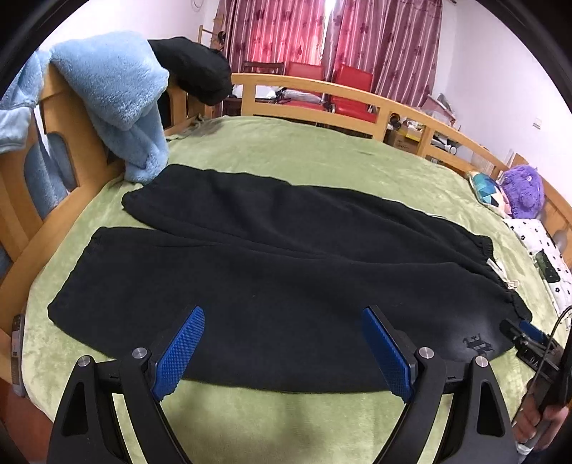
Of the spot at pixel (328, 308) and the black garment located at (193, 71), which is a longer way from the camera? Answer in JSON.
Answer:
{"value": "black garment located at (193, 71)"}
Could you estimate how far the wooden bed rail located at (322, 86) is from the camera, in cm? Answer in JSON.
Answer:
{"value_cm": 77.6}
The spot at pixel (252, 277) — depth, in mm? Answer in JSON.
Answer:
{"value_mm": 290}
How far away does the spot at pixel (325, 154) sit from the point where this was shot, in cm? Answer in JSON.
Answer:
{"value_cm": 70.3}
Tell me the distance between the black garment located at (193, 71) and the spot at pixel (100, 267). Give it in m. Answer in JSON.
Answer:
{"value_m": 0.641}
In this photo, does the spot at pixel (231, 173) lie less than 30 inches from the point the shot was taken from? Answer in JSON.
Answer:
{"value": true}
